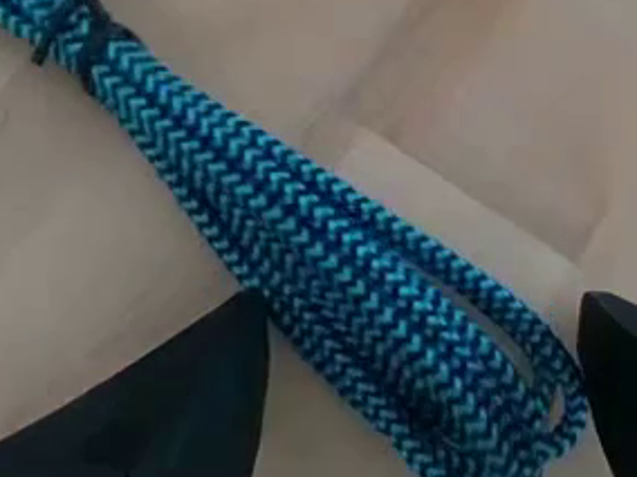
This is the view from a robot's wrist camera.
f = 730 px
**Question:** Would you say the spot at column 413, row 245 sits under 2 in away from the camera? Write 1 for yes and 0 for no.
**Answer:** 0

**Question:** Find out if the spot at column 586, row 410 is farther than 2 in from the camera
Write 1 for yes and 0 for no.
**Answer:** 1

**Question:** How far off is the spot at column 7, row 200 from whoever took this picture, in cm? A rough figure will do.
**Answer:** 11

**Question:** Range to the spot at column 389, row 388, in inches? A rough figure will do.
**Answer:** 4

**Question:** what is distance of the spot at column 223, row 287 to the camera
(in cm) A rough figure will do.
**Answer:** 11

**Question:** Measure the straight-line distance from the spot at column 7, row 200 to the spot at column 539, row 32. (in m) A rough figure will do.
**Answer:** 0.09

